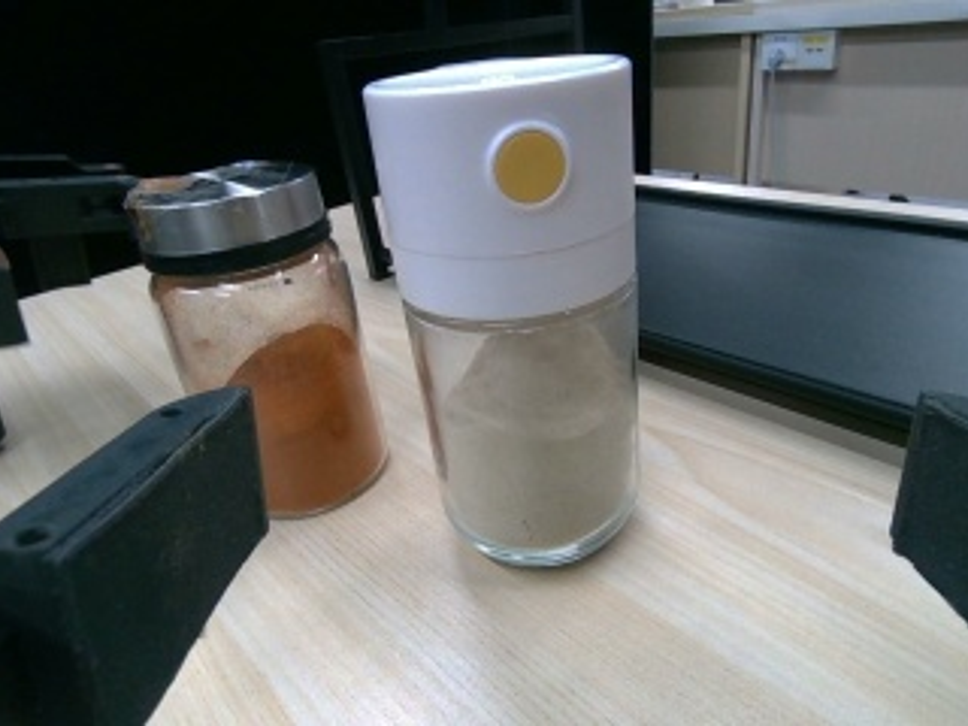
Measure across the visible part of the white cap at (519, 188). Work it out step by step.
Physical size: about 5.7 cm
Edge pixels: (382, 197), (630, 182)
Size in pixels = sqrt((630 - 382)^2 + (197 - 182)^2) = 248 px
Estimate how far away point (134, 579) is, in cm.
6.6
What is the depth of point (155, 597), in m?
0.070
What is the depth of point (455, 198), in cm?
14.1
